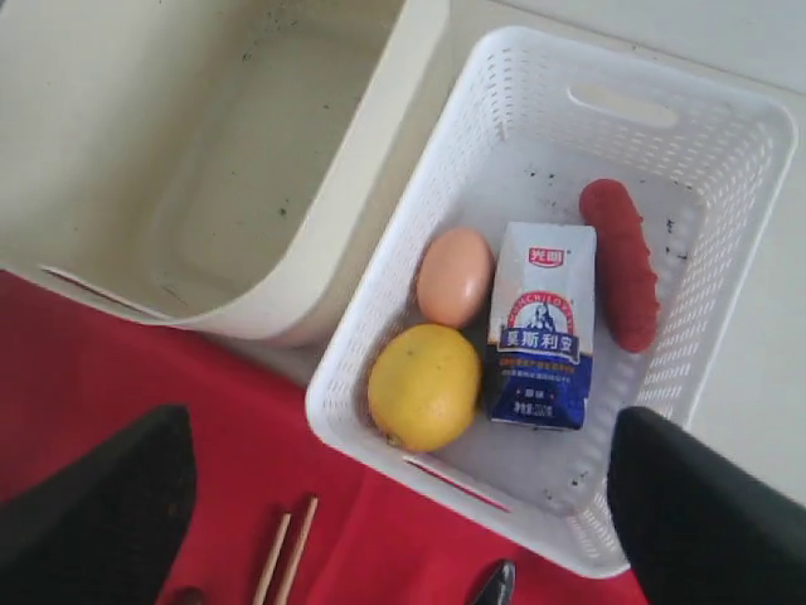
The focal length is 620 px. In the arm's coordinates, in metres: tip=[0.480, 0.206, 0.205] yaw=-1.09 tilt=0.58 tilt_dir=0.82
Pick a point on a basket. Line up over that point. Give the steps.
Basket: pixel (549, 114)
Where the gripper would land: (476, 417)
Error right in the picture: about 0.040 m
Error up in the picture: about 0.165 m
Picture right, in the arm's axes = (cos(yaw), sin(yaw)) = (cos(-1.09), sin(-1.09)) = (0.462, -0.887)
Picture up, in the arm's axes = (-sin(yaw), cos(yaw)) = (0.887, 0.462)
Move = error right * picture right + error up * picture up = 0.040 * (0.462, -0.887) + 0.165 * (0.887, 0.462) = (0.165, 0.041) m
Target = tip + move = (0.480, 0.206) + (0.165, 0.041) = (0.645, 0.247) m
Distance to move = sqrt(0.165^2 + 0.041^2) = 0.170 m
Already lined up (within 0.02 m)? 0.170 >= 0.02, so no
